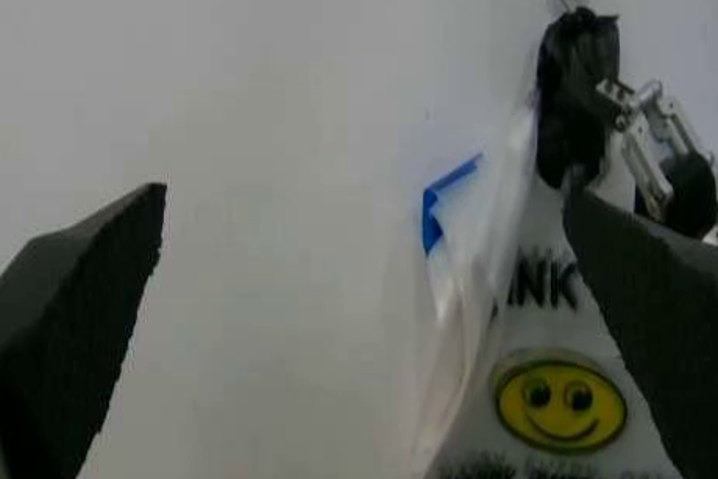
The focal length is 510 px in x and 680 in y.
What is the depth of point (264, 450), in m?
0.46
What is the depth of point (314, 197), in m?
0.45
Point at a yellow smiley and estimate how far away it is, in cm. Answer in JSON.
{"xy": [558, 401], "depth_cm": 45.7}
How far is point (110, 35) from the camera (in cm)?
42.6
